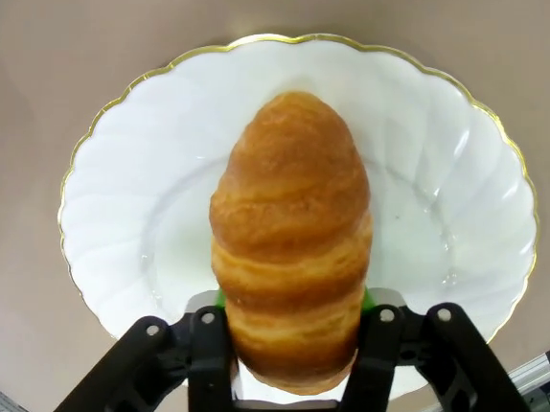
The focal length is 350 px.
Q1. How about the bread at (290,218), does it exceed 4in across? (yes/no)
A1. No.

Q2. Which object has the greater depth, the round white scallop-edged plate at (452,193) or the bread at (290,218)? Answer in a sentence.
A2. Checking the round white scallop-edged plate at (452,193) against the bread at (290,218), the farther from the camera turns out to be the round white scallop-edged plate.

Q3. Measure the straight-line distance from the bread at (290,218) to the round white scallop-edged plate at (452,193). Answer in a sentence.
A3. Between the bread at (290,218) and the round white scallop-edged plate at (452,193), the distance is 7cm.

